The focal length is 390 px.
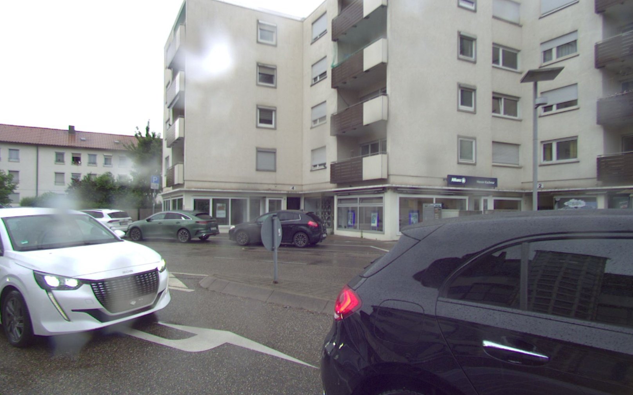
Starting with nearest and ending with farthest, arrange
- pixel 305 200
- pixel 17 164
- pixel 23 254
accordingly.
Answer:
pixel 23 254 → pixel 305 200 → pixel 17 164

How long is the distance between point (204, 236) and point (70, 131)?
47.6m

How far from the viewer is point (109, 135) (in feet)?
183

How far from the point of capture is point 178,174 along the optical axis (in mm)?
23028

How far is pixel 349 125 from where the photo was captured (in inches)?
934

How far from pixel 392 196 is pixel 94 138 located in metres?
50.2

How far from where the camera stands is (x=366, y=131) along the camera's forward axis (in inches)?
871

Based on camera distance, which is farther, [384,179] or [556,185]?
[556,185]

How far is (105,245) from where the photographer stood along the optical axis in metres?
4.72

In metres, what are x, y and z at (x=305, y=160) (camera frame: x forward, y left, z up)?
(26.70, 0.79, 2.42)

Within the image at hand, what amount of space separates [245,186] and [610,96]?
19883 millimetres

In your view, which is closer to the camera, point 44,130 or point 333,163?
point 333,163

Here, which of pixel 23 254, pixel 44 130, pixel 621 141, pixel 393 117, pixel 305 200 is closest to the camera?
pixel 23 254

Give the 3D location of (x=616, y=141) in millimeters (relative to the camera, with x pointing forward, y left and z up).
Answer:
(21148, -15255, 2770)

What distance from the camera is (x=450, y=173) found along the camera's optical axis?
21085 millimetres

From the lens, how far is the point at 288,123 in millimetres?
26642

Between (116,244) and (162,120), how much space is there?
28.7m

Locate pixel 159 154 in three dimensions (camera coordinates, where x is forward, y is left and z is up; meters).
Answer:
(35.72, 14.70, 3.94)

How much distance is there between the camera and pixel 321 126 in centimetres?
2499

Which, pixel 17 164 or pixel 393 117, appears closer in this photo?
pixel 393 117

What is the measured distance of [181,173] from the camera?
2309cm

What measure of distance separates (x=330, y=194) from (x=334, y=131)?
3.82m

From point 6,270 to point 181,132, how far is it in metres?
20.3
